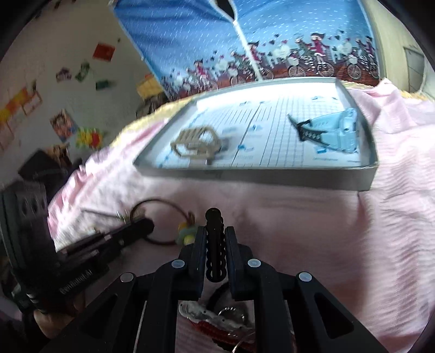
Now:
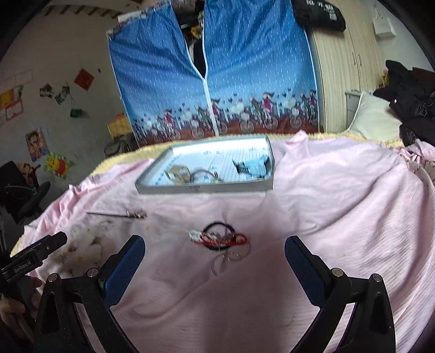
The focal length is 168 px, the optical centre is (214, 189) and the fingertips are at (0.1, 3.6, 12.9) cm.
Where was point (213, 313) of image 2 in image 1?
out of view
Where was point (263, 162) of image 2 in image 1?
[352, 125]
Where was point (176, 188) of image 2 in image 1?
[188, 172]
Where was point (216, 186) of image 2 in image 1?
[258, 173]
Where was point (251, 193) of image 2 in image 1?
[326, 193]
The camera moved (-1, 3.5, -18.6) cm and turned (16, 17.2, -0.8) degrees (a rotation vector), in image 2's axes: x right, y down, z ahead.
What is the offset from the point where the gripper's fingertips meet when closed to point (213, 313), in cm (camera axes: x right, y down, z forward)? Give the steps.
In image 1: out of view, so can't triangulate
Depth ≈ 14.4 cm
Right of the camera ≈ -0.1 cm
Down from the camera ≈ 13.3 cm
From the fingertips = (right, down, depth) − fingertips = (-0.1, 13.3, 14.4) − (0.1, 3.6, 12.9) = (-0.2, 9.7, 1.5) cm
If I closed now, would that point be between the fingertips? no
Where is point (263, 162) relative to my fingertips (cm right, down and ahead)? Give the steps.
In image 1: (352, 125)
Lens distortion: too large to triangulate
Depth ≈ 34.5 cm
Right of the camera ≈ 10.4 cm
Down from the camera ≈ -5.7 cm
From the fingertips = (right, down, depth) − fingertips = (10.4, -5.7, 34.5) − (0.1, 3.6, 12.9) = (10.3, -9.3, 21.6) cm
If I closed now, would that point be between the fingertips? no
